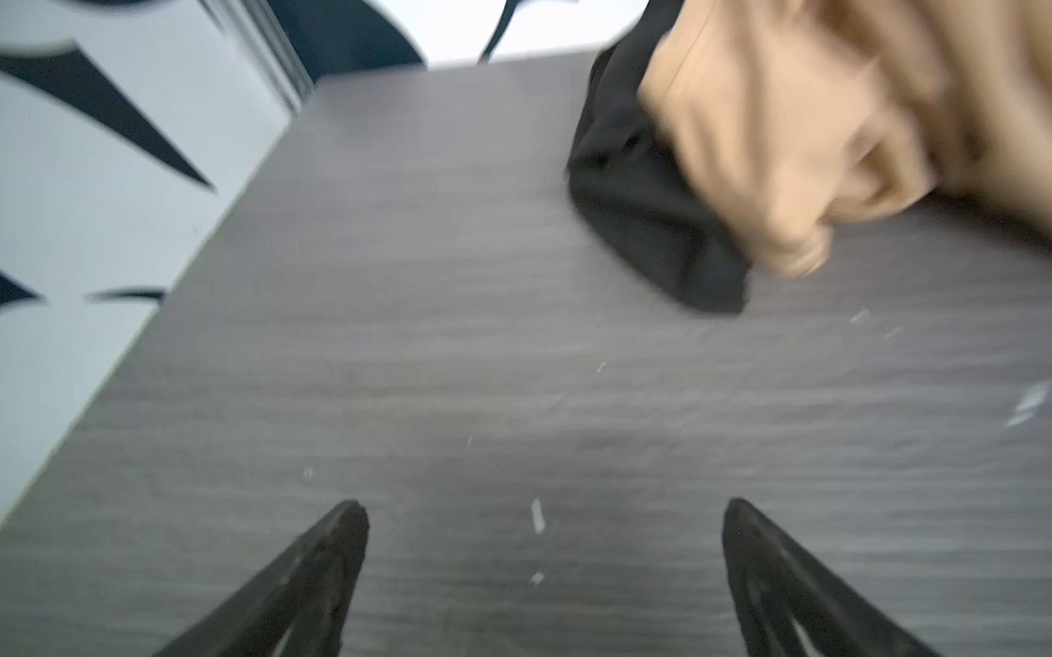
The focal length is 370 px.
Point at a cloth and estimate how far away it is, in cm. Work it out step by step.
Pixel: (633, 197)
Edges: (612, 46), (677, 299)
Apparent span = sqrt((677 - 612)^2 + (299 - 46)^2) = 261 px
True span ≈ 13.2 cm
Depth = focal length * true span / apparent span = 370 * 13.2 / 261 = 18.7 cm
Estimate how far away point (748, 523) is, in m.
0.084
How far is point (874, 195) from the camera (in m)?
0.165
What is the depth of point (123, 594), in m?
0.145
